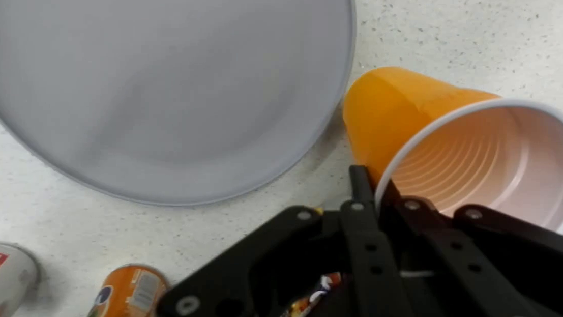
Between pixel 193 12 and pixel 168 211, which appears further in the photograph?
pixel 168 211

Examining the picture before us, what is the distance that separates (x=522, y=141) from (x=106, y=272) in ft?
1.15

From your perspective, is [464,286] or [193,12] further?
[193,12]

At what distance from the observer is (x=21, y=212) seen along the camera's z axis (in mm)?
322

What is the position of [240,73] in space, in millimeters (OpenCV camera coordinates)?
(-31, -64, 281)

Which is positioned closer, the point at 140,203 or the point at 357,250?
the point at 357,250

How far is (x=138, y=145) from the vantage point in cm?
30.0

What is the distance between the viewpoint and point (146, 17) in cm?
26.0

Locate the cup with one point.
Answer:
(402, 109)

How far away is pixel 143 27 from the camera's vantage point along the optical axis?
0.26 m

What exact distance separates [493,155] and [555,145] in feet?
0.11

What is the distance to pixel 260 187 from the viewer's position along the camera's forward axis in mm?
310

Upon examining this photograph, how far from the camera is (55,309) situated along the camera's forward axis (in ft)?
1.21

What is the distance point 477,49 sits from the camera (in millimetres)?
288

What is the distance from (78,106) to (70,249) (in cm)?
13.8

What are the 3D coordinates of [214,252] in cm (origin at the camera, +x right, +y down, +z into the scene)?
(-6.3, 8.8, 35.5)

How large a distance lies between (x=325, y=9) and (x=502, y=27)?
0.473 feet

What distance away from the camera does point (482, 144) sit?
0.19 m
